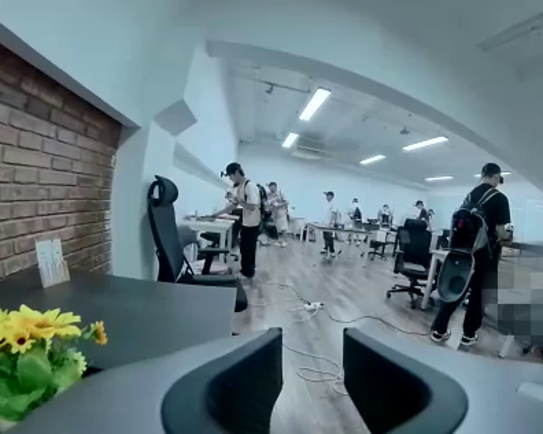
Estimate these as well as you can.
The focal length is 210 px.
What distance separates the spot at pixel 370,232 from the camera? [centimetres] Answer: approximately 415.2 centimetres
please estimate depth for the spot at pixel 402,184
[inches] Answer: approximately 175.0 inches
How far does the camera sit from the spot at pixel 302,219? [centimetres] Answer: approximately 488.0 centimetres
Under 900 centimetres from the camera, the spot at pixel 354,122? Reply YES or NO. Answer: YES
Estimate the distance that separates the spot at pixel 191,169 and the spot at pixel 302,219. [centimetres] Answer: approximately 298.8 centimetres
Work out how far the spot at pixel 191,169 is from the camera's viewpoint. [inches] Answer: approximately 99.4 inches
